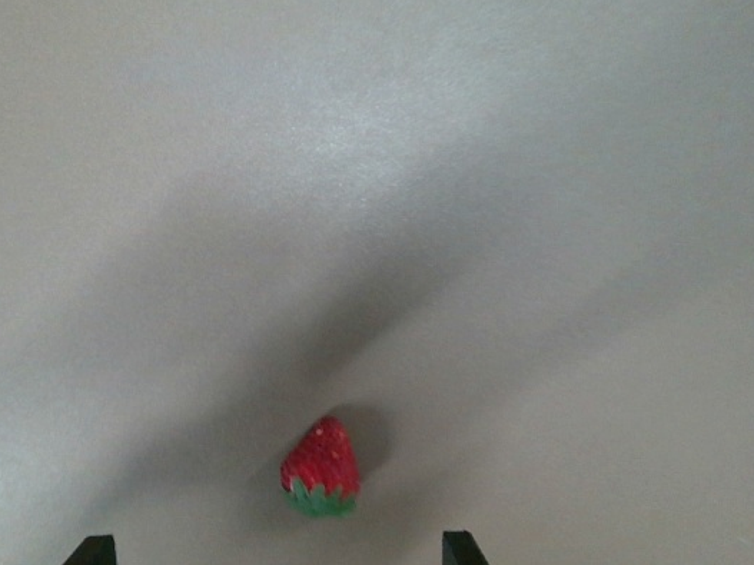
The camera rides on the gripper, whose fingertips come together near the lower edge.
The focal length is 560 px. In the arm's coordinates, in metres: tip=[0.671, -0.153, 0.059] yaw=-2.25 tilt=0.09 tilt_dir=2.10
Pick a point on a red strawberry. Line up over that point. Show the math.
Red strawberry: pixel (321, 481)
Where the gripper would land: (289, 480)
Error right in the picture ≈ 0.012 m
Error up in the picture ≈ 0.001 m
Picture right, in the arm's axes = (cos(yaw), sin(yaw)) = (cos(-2.25), sin(-2.25)) = (-0.628, -0.778)
Picture up, in the arm's axes = (-sin(yaw), cos(yaw)) = (0.778, -0.628)
Move = error right * picture right + error up * picture up = 0.012 * (-0.628, -0.778) + 0.001 * (0.778, -0.628) = (-0.007, -0.010) m
Target = tip + move = (0.671, -0.153) + (-0.007, -0.010) = (0.664, -0.163) m
Distance to move = sqrt((-0.007)^2 + (-0.010)^2) = 0.012 m
Lined up before the move (within 0.02 m)? 0.012 < 0.02, so yes
